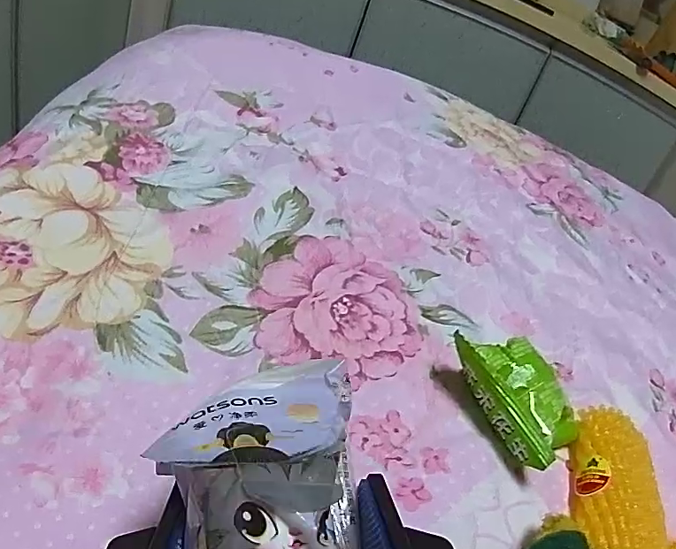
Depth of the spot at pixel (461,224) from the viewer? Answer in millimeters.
321 millimeters
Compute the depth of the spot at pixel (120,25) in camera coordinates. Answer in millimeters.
934 millimeters
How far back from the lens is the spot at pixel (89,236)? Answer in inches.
8.6 inches
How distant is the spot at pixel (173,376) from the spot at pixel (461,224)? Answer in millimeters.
202 millimeters
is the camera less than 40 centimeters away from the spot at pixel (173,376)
yes
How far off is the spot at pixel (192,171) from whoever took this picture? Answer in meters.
0.270 meters
